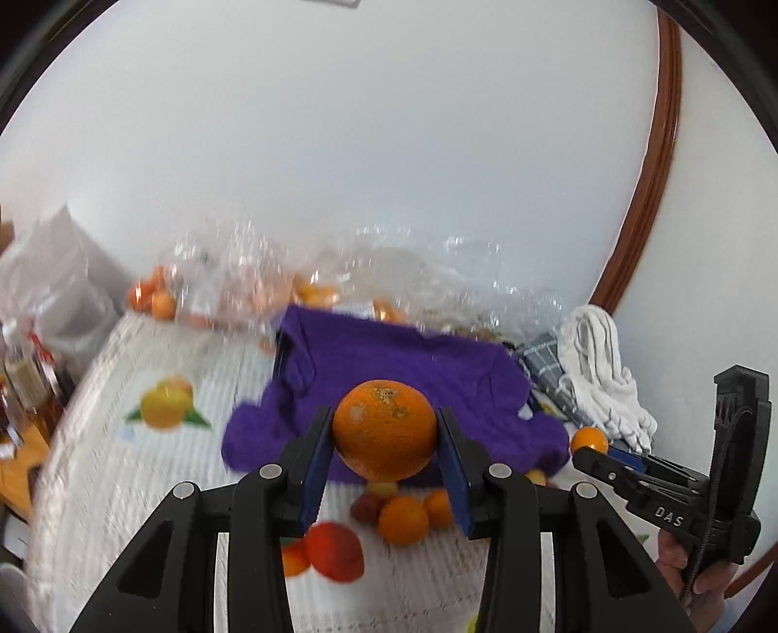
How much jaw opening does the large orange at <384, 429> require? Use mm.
That'd be about 38 mm.
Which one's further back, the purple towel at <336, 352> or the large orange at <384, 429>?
The more distant is the purple towel.
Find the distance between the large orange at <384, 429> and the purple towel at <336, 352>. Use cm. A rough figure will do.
It comes to 27 cm.
